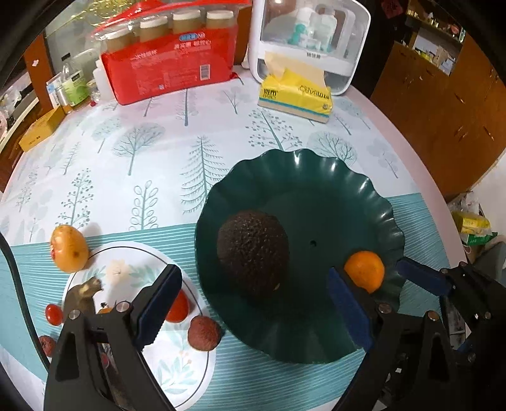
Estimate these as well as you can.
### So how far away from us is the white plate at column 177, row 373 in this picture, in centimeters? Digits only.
12.9

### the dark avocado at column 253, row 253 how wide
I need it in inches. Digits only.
2.2

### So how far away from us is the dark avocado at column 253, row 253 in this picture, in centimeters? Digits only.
13.6

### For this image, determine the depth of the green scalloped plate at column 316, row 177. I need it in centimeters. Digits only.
23.6

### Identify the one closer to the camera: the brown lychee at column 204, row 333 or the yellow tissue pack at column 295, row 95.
brown lychee

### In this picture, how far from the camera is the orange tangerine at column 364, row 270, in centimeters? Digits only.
15.6

